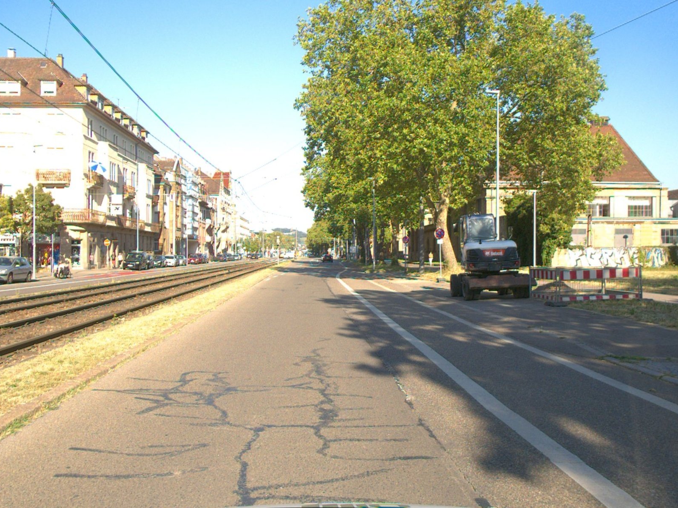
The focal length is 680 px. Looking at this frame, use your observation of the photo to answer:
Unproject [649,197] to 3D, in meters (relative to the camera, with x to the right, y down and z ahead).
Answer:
(32.46, -5.61, 72.56)

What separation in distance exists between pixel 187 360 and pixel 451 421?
4.45 m

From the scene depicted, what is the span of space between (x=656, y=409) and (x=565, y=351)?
15.1 feet

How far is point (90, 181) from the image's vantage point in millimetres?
69022

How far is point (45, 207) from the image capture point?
59.0 m

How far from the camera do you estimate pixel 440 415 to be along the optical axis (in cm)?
670

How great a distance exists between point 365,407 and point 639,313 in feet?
39.8

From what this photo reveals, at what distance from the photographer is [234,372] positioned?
8.72 meters

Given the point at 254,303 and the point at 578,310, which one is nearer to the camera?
the point at 578,310

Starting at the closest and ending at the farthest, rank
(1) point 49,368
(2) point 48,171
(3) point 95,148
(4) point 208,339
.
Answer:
(1) point 49,368
(4) point 208,339
(2) point 48,171
(3) point 95,148

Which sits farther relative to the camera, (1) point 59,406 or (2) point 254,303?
(2) point 254,303

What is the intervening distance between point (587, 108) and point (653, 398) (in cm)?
3858

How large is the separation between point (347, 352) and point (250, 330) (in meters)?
3.16

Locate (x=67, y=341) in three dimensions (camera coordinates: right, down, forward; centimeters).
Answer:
(-470, 145, 1172)

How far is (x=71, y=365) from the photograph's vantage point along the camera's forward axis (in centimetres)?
870

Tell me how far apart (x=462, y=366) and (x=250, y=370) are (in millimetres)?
3004

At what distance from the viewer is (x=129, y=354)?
31.6 feet

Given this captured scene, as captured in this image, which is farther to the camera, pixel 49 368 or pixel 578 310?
pixel 578 310

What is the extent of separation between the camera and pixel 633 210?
76.1 meters

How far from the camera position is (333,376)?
8.61 meters

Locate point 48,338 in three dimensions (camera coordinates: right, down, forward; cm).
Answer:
(-514, 143, 1197)

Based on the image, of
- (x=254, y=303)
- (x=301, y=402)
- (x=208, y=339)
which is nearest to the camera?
(x=301, y=402)

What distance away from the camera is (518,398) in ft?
25.1
